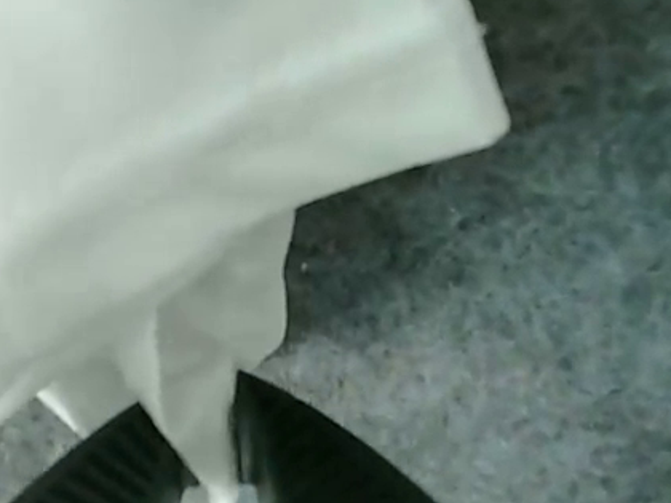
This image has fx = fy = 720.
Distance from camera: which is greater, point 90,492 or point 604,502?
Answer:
point 604,502
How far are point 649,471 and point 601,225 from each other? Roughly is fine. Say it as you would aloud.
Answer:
fifty-six millimetres
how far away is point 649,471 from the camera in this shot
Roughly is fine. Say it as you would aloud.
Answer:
one hundred fifty-three millimetres
